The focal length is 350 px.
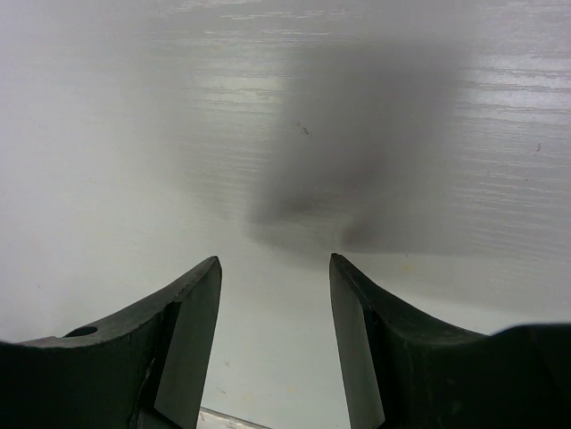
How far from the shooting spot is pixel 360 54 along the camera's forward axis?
101 mm

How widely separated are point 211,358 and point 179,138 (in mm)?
211

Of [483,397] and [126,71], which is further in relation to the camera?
[126,71]

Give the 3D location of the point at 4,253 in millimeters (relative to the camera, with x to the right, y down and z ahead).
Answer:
(-221, 28, 273)

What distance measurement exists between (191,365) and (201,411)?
36.5 cm

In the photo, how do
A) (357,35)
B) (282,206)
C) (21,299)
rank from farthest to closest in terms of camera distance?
(21,299) > (282,206) > (357,35)

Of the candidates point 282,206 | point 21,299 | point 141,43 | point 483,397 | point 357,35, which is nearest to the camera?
point 483,397

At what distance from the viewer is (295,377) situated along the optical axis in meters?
0.266

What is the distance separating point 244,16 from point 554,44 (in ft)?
0.271

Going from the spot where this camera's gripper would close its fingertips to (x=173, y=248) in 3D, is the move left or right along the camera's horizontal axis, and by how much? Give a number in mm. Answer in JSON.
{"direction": "left", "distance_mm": 58}

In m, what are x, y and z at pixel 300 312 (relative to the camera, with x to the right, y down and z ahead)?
(0.007, 0.054, 0.202)

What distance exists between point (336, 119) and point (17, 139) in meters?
0.162

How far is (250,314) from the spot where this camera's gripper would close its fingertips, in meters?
0.085

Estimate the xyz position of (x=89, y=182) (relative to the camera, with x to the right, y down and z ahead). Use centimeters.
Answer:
(-10.2, -1.8, 18.0)

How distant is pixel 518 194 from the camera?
0.115m

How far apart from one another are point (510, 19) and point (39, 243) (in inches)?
11.21

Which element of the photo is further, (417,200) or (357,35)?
(417,200)

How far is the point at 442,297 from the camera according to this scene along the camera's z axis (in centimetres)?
15.9

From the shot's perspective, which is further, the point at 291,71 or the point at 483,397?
the point at 291,71

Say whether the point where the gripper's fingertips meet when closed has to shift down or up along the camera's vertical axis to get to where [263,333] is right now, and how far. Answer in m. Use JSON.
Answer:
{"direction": "down", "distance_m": 0.058}

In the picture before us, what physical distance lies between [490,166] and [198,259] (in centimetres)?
14.8

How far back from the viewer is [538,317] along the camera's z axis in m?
0.150

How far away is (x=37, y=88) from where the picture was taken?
14.7 centimetres

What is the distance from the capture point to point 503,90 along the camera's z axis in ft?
0.316

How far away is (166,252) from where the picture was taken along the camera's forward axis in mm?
202

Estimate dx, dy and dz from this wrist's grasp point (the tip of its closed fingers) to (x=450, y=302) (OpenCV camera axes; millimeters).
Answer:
(79, 20, 10)

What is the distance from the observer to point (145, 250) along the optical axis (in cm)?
20.8
